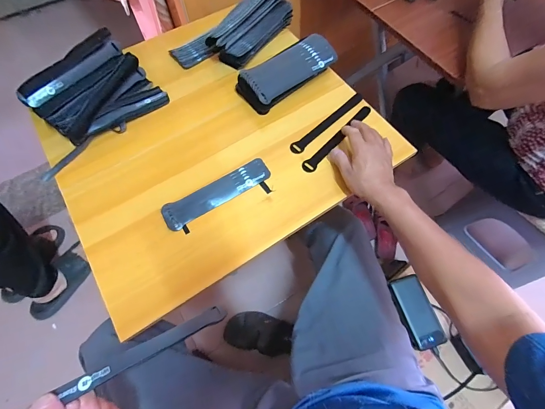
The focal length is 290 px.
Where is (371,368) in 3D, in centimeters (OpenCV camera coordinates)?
(16.7, 27.6, 49.0)

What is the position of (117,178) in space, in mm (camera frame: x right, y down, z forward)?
(-285, -47, 535)

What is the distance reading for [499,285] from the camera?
13.62 inches

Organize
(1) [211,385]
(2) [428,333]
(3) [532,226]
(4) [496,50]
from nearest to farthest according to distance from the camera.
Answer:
(1) [211,385] < (4) [496,50] < (2) [428,333] < (3) [532,226]

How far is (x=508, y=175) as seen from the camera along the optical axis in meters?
0.64

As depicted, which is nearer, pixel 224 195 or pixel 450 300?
pixel 450 300

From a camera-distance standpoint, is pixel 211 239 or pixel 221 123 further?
pixel 221 123

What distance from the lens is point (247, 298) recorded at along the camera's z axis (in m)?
0.92

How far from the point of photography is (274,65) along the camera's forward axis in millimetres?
580

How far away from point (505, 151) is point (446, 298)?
0.45 meters

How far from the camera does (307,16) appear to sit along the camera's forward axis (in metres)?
0.93

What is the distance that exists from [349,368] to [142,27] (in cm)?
102.8

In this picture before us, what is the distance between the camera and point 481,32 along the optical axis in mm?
576

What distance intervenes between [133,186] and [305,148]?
1.093 ft

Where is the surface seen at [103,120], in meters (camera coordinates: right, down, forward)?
(-0.326, -0.161, 0.561)

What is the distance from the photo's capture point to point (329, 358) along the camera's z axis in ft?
1.70

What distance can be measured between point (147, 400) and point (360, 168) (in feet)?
1.58

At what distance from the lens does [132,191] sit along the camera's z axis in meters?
0.54

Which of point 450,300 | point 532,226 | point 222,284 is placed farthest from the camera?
point 222,284

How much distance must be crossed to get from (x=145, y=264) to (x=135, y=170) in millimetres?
195

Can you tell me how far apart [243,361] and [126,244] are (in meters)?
0.50

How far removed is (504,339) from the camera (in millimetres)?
313
